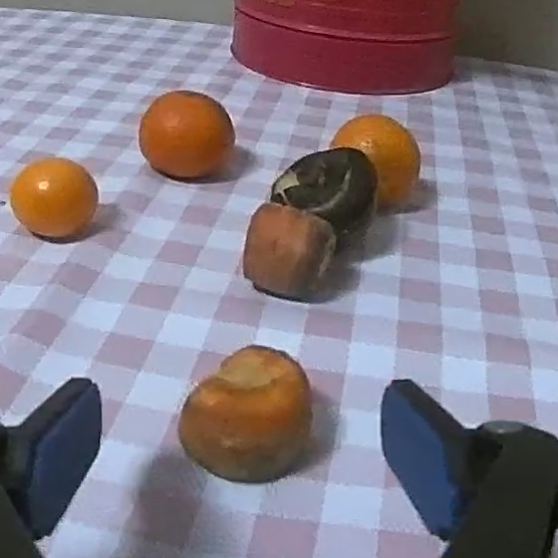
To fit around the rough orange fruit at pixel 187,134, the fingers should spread 42 millimetres.
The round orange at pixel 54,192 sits 267 millimetres from the camera.
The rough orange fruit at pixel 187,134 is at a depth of 314 millimetres.
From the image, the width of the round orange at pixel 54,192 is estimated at 33 millimetres.
